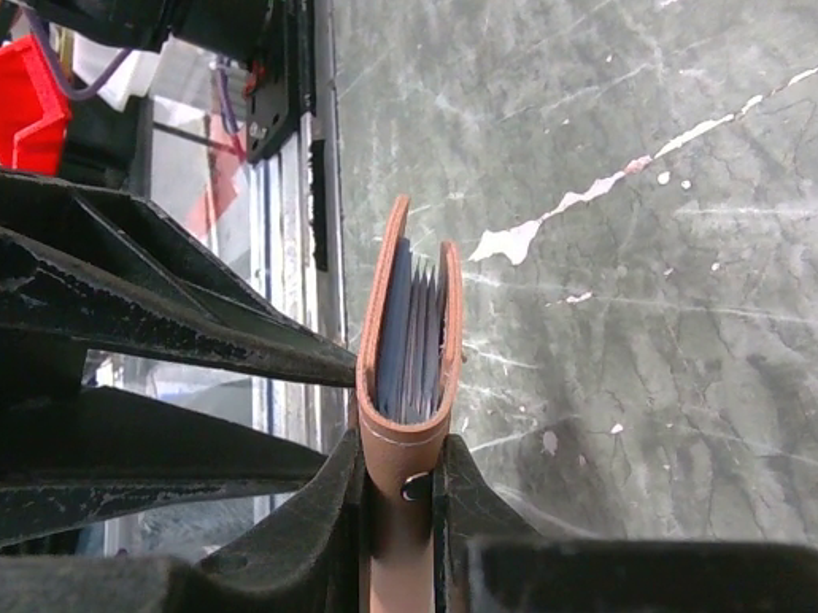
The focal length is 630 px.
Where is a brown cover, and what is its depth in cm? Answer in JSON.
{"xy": [401, 453], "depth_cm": 10.9}
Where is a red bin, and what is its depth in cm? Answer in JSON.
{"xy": [27, 113], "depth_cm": 78.9}
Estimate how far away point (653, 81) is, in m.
0.203
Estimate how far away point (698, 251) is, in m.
0.186
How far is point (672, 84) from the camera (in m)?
0.198
